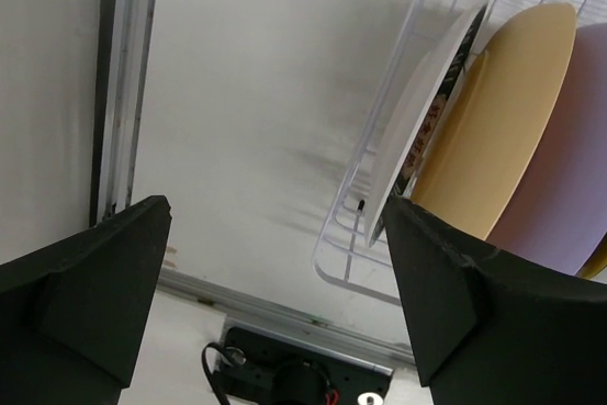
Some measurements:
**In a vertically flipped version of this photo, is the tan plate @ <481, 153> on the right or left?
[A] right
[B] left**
[A] right

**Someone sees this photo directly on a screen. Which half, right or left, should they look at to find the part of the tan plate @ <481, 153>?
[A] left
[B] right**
[B] right

